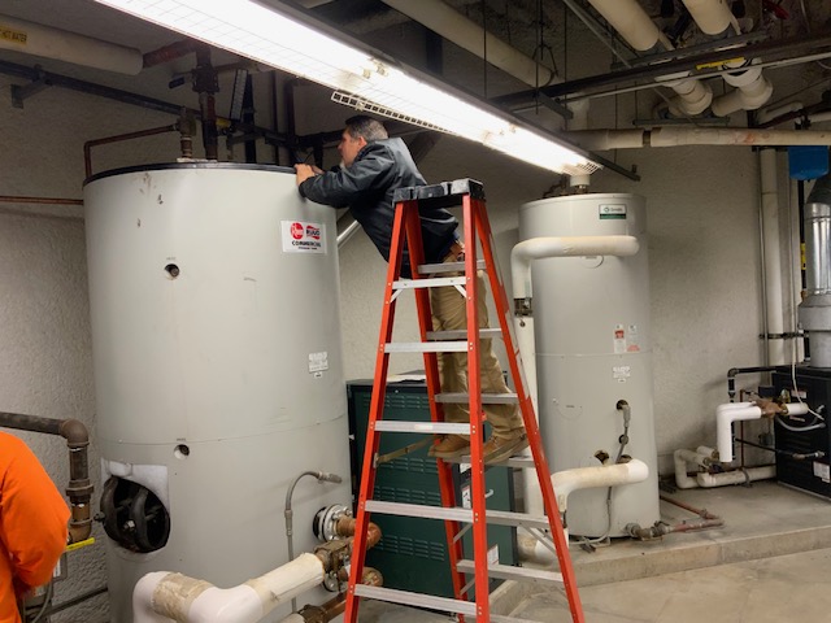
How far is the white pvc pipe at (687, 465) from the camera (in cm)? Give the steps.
Endpoints: (687, 449), (687, 489)
Actual size ≈ 28.0 cm
Size in pixels = 489 - 449 = 40 px
Focal length ≈ 630 px
Depth = focal length * actual size / size in pixels = 630 * 28.0 / 40 = 441.0 cm
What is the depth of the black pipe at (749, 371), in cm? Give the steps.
Endpoints: (730, 399), (774, 366)
Actual size ≈ 38.4 cm
Size in pixels = sqrt((774 - 730)^2 + (399 - 366)^2) = 55 px
Depth = focal length * actual size / size in pixels = 630 * 38.4 / 55 = 439.9 cm
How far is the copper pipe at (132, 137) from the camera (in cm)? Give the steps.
Endpoints: (84, 171), (177, 123)
Actual size ≈ 42.6 cm
Size in pixels = sqrt((177 - 84)^2 + (171 - 123)^2) = 105 px
Depth = focal length * actual size / size in pixels = 630 * 42.6 / 105 = 255.6 cm
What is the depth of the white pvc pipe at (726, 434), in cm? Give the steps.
Endpoints: (730, 402), (730, 463)
Actual size ≈ 38.4 cm
Size in pixels = 463 - 402 = 61 px
Depth = focal length * actual size / size in pixels = 630 * 38.4 / 61 = 396.6 cm
